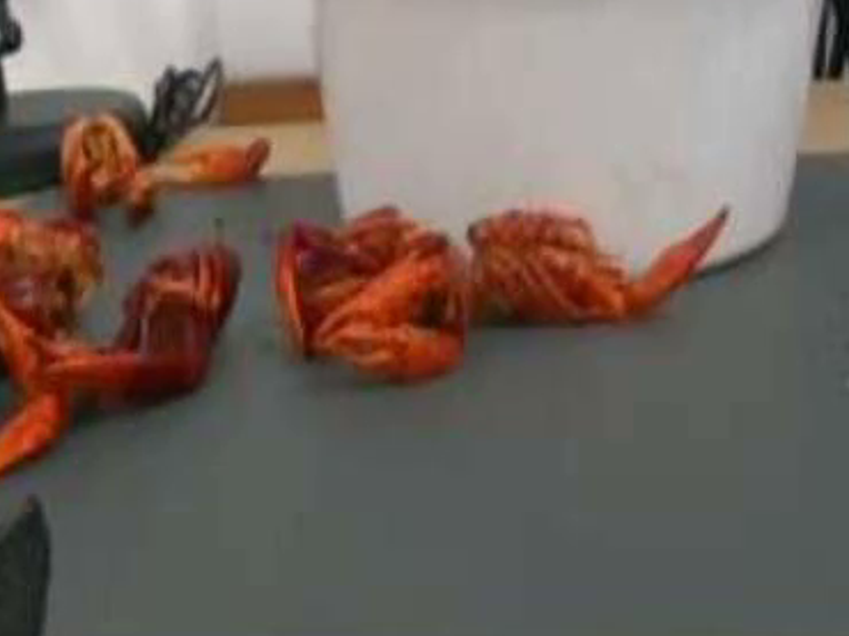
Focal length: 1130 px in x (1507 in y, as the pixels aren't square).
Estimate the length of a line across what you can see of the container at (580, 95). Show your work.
True size ≈ 18.1 cm
Opposite edges: (325, 101), (807, 90)
Apparent size = √((807 - 325)² + (101 - 90)²) = 482 px
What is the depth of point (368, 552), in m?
0.258
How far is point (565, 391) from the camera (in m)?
0.331
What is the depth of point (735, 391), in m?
0.325
